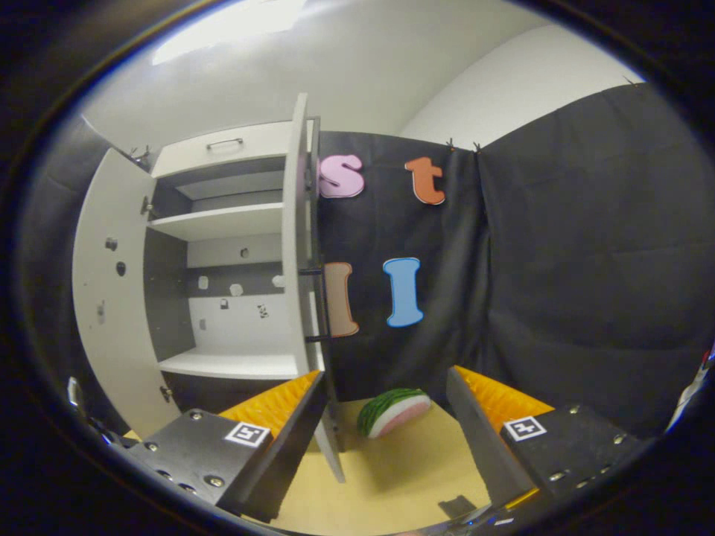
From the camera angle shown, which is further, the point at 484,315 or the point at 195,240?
the point at 484,315

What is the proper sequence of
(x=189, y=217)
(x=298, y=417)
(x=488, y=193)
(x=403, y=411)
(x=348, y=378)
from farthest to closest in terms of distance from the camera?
(x=488, y=193) > (x=348, y=378) > (x=403, y=411) > (x=189, y=217) > (x=298, y=417)

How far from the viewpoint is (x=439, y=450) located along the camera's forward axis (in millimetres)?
457

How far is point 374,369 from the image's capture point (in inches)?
34.88

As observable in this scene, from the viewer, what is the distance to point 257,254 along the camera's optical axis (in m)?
0.779

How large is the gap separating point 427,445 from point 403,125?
3273mm

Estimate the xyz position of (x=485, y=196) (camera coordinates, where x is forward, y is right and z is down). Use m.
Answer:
(1.080, 0.660, -0.437)

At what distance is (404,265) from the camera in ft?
3.115

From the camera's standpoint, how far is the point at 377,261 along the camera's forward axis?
93.1 cm

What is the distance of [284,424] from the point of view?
0.270ft

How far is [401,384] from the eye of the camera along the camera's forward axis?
900 millimetres

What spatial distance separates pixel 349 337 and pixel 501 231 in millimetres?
878

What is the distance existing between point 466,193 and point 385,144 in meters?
0.495

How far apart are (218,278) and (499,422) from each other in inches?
34.31

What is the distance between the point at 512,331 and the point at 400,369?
1.763ft

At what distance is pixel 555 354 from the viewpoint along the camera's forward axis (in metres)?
0.643

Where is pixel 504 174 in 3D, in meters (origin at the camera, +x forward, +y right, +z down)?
(0.946, 0.714, -0.538)

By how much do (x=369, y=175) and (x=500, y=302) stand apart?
2.912ft

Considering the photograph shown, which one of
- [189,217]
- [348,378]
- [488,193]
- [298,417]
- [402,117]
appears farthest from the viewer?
[402,117]

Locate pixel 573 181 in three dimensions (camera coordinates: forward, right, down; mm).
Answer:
(588, 822, -399)

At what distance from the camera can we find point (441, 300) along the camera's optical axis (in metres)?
0.963

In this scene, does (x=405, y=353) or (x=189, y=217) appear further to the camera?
(x=405, y=353)

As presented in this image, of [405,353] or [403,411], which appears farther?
[405,353]
